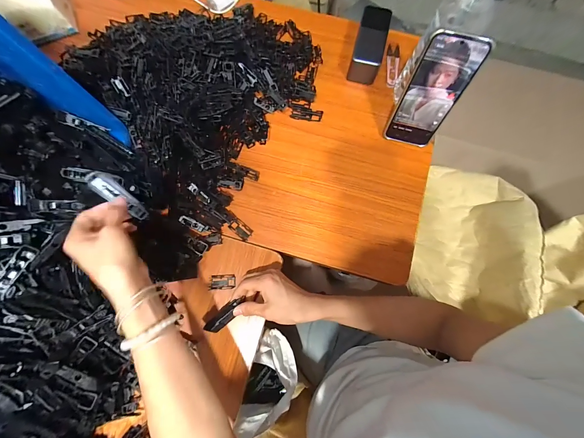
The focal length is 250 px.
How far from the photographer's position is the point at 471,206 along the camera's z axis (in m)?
0.871

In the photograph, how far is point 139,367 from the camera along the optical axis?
0.848 ft

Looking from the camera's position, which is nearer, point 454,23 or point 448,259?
point 454,23

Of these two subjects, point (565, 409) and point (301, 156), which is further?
point (301, 156)

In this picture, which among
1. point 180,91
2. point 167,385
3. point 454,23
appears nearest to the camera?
point 167,385

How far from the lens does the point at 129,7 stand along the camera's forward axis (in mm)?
531

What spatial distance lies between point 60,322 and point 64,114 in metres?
0.304

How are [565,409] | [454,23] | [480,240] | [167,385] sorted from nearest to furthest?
[565,409] → [167,385] → [454,23] → [480,240]

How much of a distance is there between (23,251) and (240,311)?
0.286 metres

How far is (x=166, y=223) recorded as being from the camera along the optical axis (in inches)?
16.21

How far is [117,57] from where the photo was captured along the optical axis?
419 millimetres

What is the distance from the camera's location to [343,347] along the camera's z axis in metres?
0.473

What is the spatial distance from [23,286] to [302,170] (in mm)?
427

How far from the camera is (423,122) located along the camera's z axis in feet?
1.343

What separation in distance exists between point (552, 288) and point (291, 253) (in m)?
0.911

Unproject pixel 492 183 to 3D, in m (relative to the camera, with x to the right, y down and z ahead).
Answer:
(0.671, -0.119, 0.826)

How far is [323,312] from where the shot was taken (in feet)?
1.108

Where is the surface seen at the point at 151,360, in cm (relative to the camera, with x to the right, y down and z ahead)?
(-14.7, 14.8, 25.8)

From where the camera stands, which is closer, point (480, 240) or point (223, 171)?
point (223, 171)

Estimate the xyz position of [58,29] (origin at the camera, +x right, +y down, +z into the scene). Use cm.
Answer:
(-44.7, -36.3, 47.5)

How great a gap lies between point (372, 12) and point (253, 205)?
41.0 centimetres

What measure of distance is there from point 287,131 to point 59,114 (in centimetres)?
35.2

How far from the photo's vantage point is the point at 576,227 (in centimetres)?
67.7
